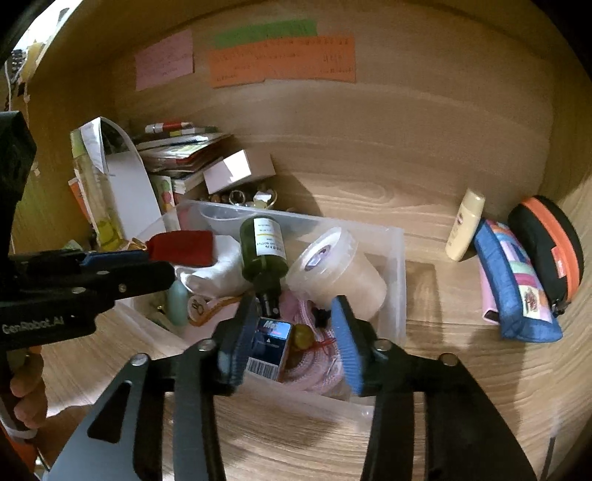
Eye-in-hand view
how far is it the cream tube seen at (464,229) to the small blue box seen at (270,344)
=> 26.9 centimetres
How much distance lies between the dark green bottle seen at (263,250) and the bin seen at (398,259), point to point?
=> 10.8 centimetres
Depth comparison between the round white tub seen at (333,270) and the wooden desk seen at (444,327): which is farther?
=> The wooden desk
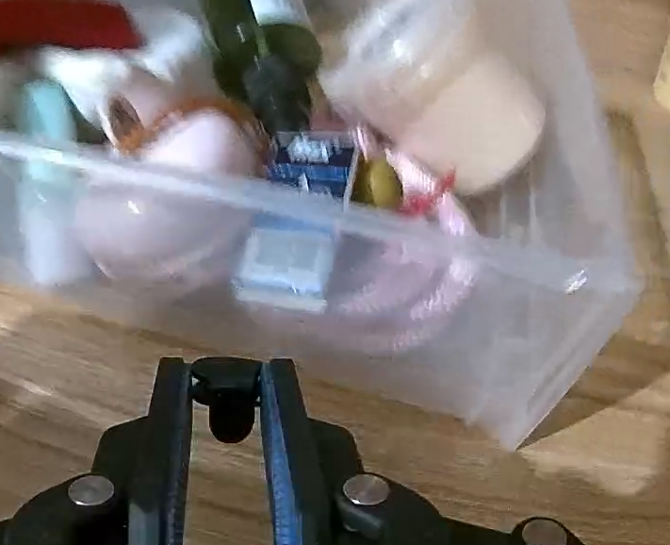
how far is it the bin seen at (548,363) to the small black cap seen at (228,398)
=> 7.7 centimetres
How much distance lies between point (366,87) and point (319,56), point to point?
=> 3.3 centimetres
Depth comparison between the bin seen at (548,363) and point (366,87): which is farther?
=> Point (366,87)
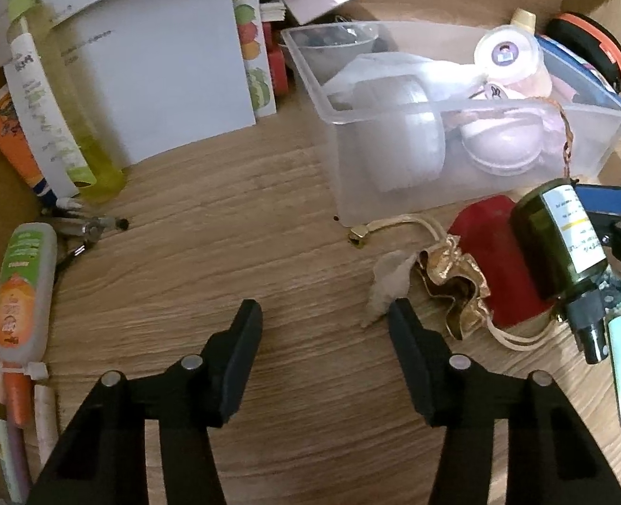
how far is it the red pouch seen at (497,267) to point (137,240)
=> 20.9 centimetres
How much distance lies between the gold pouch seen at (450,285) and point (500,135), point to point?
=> 8.1 centimetres
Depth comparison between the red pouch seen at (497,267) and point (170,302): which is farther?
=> Point (170,302)
